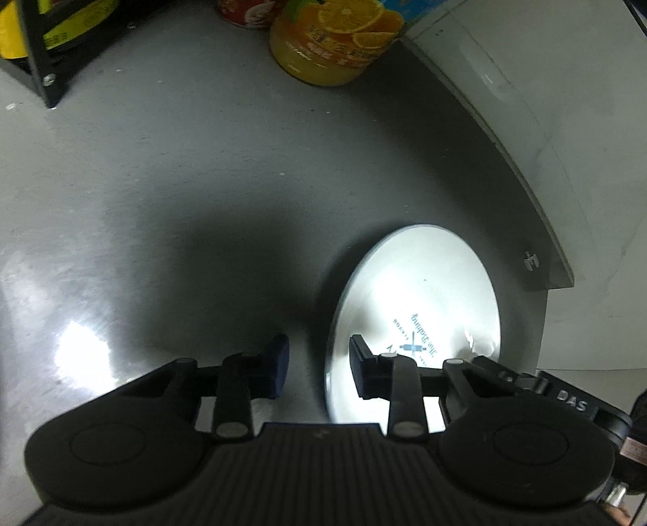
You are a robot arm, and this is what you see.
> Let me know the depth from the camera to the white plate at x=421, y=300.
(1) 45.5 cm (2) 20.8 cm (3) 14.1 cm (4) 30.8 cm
(2) 20.8 cm
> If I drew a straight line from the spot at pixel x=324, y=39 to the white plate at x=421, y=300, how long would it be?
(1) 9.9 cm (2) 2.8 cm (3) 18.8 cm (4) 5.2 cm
(3) 18.8 cm
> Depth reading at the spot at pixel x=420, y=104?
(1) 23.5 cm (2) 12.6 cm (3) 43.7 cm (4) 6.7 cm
(1) 23.5 cm
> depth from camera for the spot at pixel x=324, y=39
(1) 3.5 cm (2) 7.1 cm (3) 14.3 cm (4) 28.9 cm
(3) 14.3 cm
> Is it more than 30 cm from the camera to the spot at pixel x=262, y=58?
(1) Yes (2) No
(2) No
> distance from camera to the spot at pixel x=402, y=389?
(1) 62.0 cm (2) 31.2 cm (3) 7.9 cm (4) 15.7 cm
(3) 7.9 cm
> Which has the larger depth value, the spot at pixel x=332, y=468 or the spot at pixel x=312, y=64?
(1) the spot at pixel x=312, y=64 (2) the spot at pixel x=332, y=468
(1) the spot at pixel x=312, y=64
